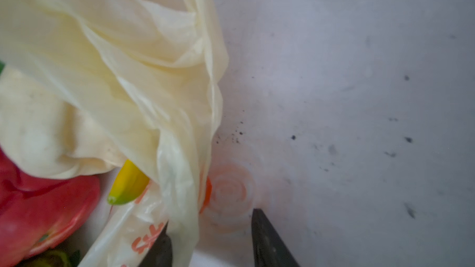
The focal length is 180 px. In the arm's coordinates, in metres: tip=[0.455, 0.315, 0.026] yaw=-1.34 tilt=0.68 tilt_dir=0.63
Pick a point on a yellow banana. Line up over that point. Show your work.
Yellow banana: pixel (134, 188)
Where the gripper would land: (221, 212)
Offset right in the picture ≈ -0.035 m
Offset up in the picture ≈ 0.017 m
Picture right, in the arm's axes = (cos(yaw), sin(yaw)) = (cos(-1.34), sin(-1.34)) = (0.229, -0.973)
Picture up, in the arm's axes = (-sin(yaw), cos(yaw)) = (0.973, 0.229)
Move = offset right × picture right + offset up × picture up = -0.035 × (0.229, -0.973) + 0.017 × (0.973, 0.229) = (0.009, 0.038) m
New position = tip + move = (0.455, 0.315) + (0.009, 0.038) = (0.464, 0.353) m
Length of the move = √(0.009² + 0.038²) = 0.039 m
Lined up to begin with (within 0.02 m)? 0.039 ≥ 0.02, so no
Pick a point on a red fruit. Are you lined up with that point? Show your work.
Red fruit: pixel (27, 211)
Where the gripper would land: (221, 212)
Offset right in the picture ≈ -0.082 m
Offset up in the picture ≈ 0.009 m
Picture right, in the arm's axes = (cos(yaw), sin(yaw)) = (cos(-1.34), sin(-1.34)) = (0.229, -0.973)
Picture up, in the arm's axes = (-sin(yaw), cos(yaw)) = (0.973, 0.229)
Move = offset right × picture right + offset up × picture up = -0.082 × (0.229, -0.973) + 0.009 × (0.973, 0.229) = (-0.010, 0.082) m
New position = tip + move = (0.455, 0.315) + (-0.010, 0.082) = (0.445, 0.397) m
Length of the move = √((-0.010)² + 0.082²) = 0.083 m
Lined up (within 0.02 m)? 0.083 ≥ 0.02, so no
